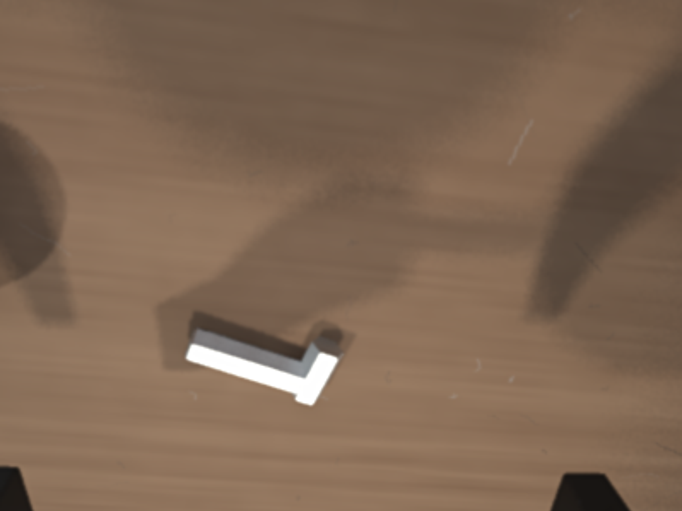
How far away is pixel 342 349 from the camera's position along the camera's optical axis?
0.144 m

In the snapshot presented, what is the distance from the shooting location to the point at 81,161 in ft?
0.387

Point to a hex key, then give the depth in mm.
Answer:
(269,363), 137 mm

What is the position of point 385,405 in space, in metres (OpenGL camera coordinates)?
(0.012, -0.042, -0.154)

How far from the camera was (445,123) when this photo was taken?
121 mm

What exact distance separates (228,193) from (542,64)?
70 mm

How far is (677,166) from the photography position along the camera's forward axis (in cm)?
12.9

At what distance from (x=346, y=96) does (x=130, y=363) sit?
3.35 inches

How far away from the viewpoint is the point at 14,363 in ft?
0.454

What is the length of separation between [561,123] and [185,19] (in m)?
0.079

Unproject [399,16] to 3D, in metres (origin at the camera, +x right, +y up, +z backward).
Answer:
(0.011, 0.045, -0.111)

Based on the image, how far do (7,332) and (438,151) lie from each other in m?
0.112

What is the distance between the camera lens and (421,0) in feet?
0.362

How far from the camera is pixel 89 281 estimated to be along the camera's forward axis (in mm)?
130

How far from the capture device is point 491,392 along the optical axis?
154 millimetres
